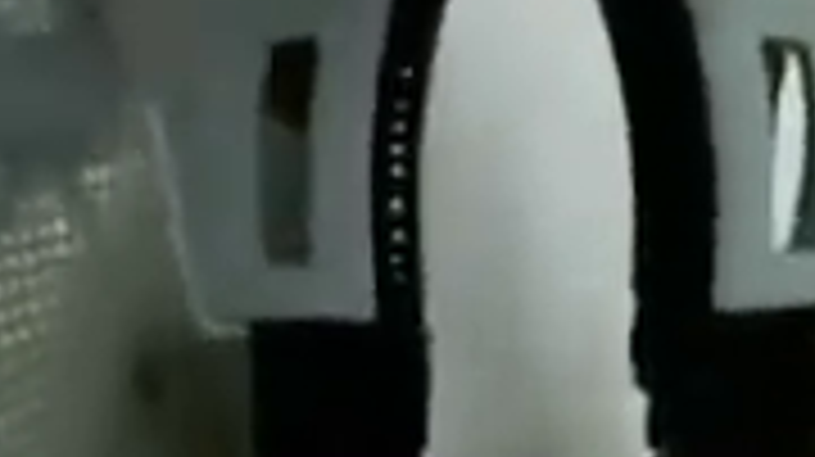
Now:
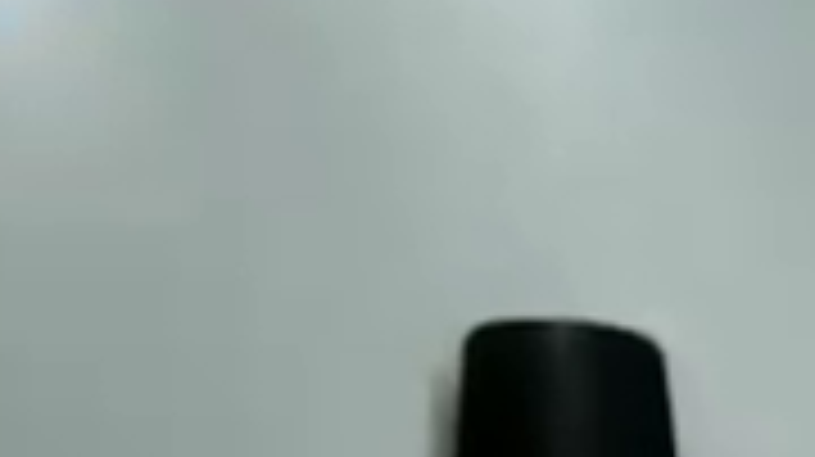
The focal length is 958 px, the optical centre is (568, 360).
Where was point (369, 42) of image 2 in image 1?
out of view
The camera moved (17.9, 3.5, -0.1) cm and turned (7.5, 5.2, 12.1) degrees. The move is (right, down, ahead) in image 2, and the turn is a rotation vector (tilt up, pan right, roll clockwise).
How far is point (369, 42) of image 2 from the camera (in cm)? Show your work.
In image 1: out of view, so can't triangulate
Estimated depth ≈ 27.0 cm
